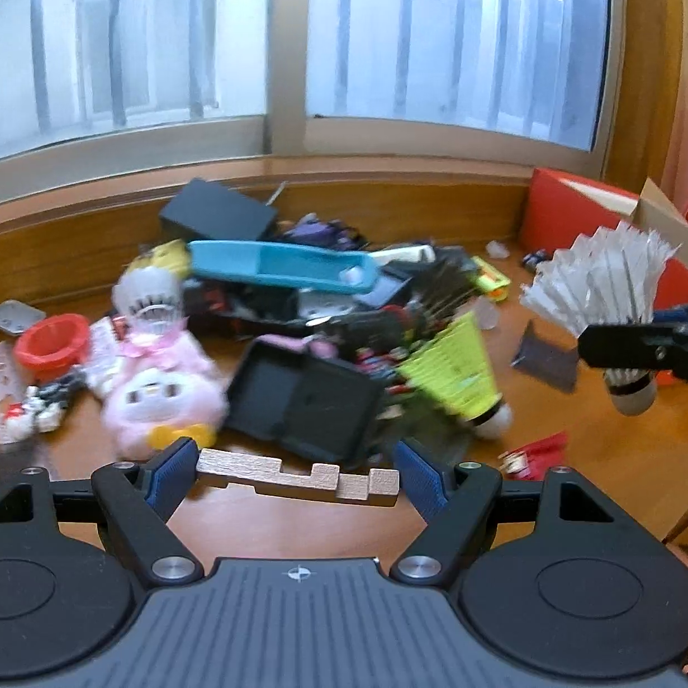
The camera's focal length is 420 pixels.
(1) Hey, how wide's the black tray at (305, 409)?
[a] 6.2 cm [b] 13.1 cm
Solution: [a]
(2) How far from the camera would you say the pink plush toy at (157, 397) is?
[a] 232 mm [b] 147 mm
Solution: [a]
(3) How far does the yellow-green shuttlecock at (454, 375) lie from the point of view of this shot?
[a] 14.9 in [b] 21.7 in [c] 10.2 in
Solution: [c]
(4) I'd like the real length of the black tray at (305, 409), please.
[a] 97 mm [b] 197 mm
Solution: [a]
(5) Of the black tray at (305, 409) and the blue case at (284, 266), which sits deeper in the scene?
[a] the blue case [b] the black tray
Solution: [a]
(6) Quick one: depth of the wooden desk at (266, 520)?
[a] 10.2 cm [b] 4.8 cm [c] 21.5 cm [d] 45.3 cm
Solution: [c]
